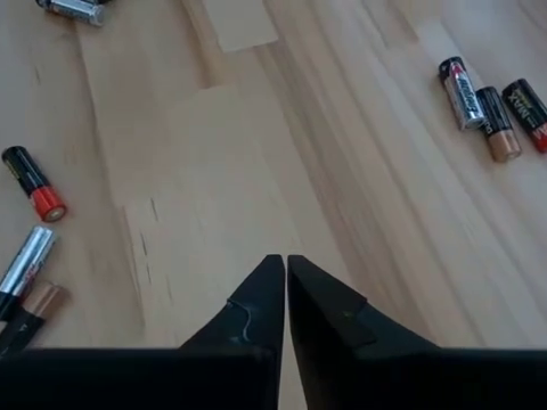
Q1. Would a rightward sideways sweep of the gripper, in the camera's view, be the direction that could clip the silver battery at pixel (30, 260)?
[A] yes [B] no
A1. [B]

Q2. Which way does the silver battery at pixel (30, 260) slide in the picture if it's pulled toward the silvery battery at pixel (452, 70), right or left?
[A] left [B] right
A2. [B]

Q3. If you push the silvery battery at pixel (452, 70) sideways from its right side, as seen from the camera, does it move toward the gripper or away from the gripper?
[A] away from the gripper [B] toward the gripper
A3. [B]

